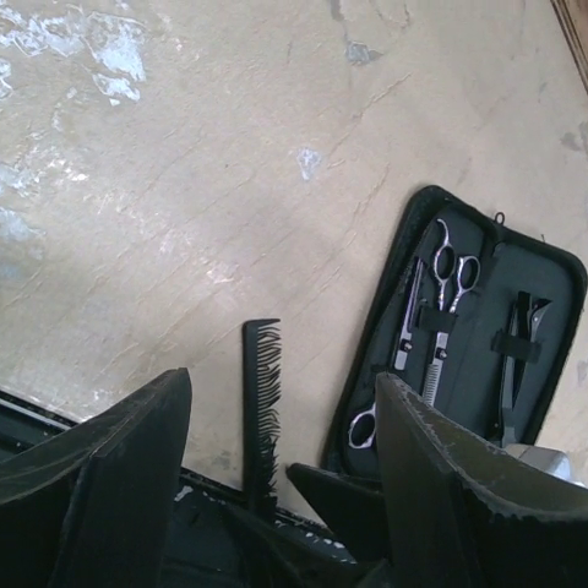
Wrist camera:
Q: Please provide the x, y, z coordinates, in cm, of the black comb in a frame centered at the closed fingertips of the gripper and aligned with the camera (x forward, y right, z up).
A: (15.3, -1.8, -0.1)
